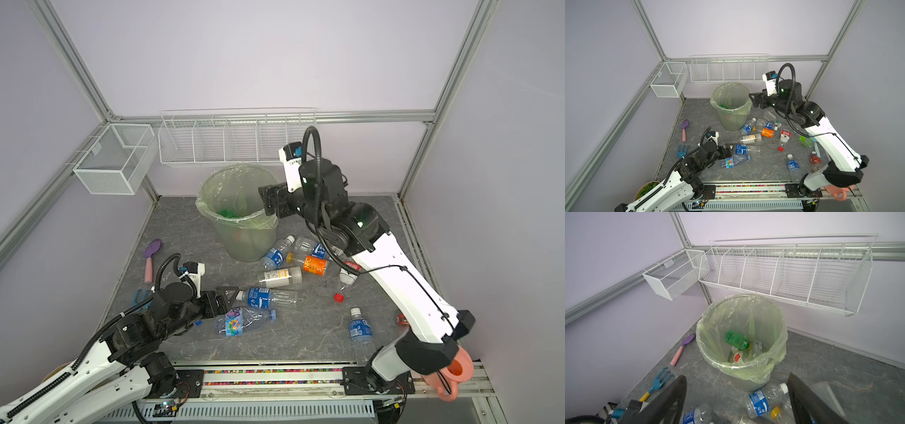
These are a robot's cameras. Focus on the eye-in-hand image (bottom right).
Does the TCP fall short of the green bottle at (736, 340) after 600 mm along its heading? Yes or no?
no

